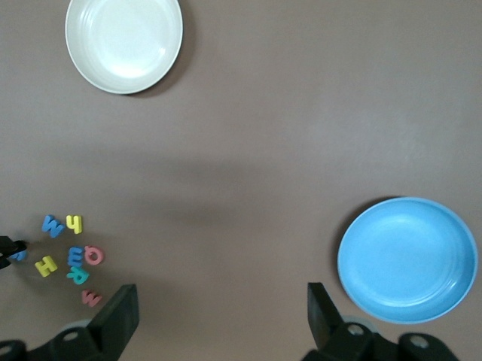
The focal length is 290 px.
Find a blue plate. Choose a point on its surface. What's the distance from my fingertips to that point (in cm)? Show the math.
Where the fingertips would meet: at (223, 287), depth ≈ 16.4 cm
Blue plate: at (407, 253), depth ≈ 45.2 cm
Forward = object depth − fingertip depth = 45.2 − 16.4 = 28.8 cm
Right of the fingertips ≈ 26.9 cm
Down from the fingertips ≈ 5.3 cm
Straight-line distance = √(forward² + right² + down²) = √(28.8² + 26.9² + 5.3²) = 39.8 cm
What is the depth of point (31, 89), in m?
0.517
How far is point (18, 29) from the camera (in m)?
0.508
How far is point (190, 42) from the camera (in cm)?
47.2
